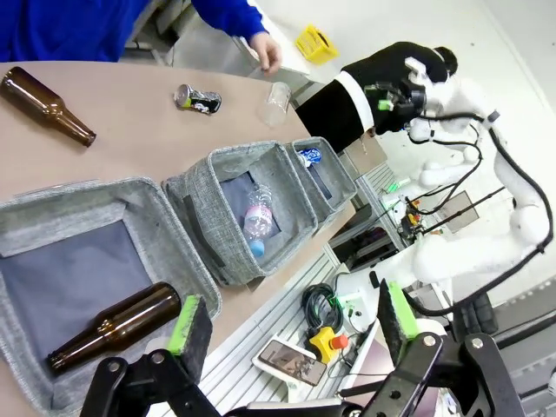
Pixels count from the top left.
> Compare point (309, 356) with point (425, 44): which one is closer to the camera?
Point (309, 356)
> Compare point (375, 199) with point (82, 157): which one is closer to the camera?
Point (82, 157)
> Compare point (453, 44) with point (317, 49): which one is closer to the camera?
Point (317, 49)
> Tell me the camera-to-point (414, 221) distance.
2.06 m
